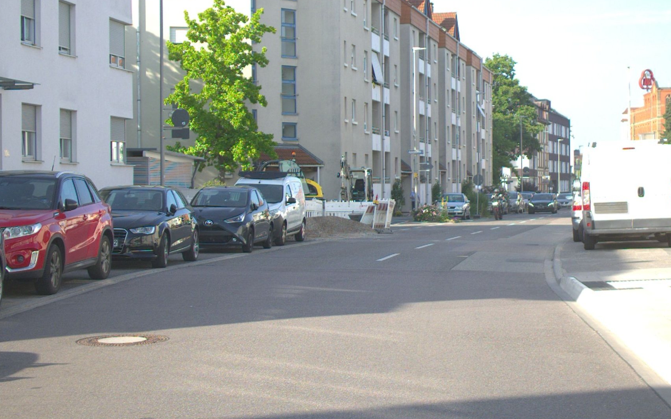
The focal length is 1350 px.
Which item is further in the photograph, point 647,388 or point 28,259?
point 28,259

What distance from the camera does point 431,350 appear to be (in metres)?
11.8

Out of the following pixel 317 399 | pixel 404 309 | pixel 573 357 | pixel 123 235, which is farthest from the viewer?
pixel 123 235

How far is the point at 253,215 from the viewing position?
2926cm

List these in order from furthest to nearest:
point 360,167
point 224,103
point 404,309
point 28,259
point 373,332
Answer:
point 360,167
point 224,103
point 28,259
point 404,309
point 373,332

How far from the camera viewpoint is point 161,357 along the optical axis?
11.3 metres

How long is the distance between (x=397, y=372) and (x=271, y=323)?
3464 mm

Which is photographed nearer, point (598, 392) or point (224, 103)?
point (598, 392)

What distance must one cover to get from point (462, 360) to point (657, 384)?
5.79 feet

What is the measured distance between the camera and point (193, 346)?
39.4 feet

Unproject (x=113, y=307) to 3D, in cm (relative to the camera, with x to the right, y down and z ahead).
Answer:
(-260, 115, 1580)

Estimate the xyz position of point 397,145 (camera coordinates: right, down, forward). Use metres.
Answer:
(3.52, -3.62, 76.86)

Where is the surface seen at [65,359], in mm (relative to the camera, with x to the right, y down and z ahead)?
(-2259, 1249, 11304)

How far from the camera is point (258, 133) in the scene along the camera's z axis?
188 ft

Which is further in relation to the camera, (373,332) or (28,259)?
(28,259)

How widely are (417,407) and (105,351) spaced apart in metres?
3.90

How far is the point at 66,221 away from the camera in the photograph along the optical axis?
57.7 ft

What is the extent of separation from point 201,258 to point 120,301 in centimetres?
904

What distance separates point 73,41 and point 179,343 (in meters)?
23.4

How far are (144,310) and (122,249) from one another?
196 inches

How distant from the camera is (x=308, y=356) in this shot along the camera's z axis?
446 inches

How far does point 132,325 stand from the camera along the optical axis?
13.9m

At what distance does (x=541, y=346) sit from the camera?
12190 mm
